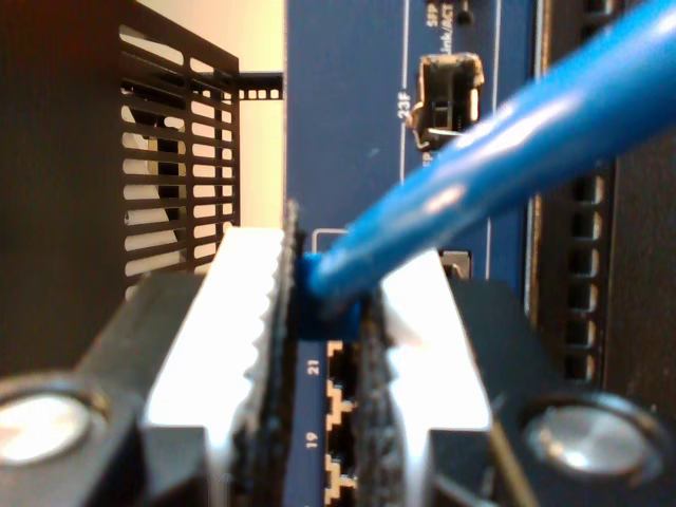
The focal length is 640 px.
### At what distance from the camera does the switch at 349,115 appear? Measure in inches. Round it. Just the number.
4

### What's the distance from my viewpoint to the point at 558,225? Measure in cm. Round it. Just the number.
10

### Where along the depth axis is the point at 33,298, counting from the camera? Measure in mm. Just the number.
278

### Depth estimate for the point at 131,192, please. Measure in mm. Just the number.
347

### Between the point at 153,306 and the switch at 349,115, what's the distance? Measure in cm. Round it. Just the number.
5

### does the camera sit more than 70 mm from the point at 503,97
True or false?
true

